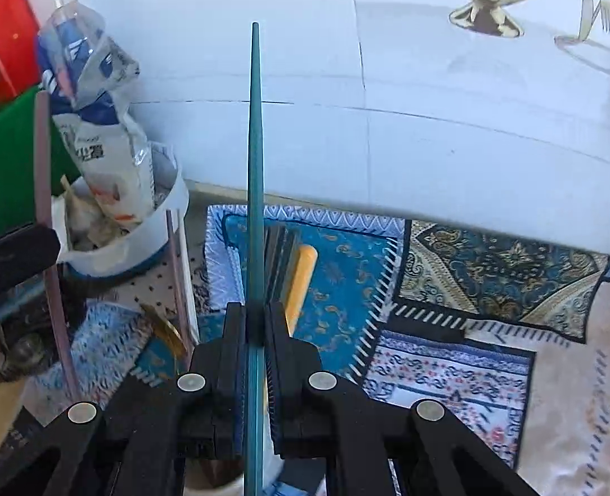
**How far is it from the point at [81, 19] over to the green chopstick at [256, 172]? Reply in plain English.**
Measured point to point, the point at [81, 19] and the green chopstick at [256, 172] are 0.275 m apart.

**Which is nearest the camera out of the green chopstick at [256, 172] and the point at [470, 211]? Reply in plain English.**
Of the green chopstick at [256, 172] and the point at [470, 211], the one in front from the camera's view is the green chopstick at [256, 172].

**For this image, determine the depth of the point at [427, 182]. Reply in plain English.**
The estimated depth of the point at [427, 182] from the camera is 0.313 m.

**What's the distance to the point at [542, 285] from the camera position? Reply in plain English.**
The range from the camera to the point at [542, 285] is 0.317 m.

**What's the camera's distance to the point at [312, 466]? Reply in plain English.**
By my estimate, the point at [312, 466] is 0.260 m from the camera.

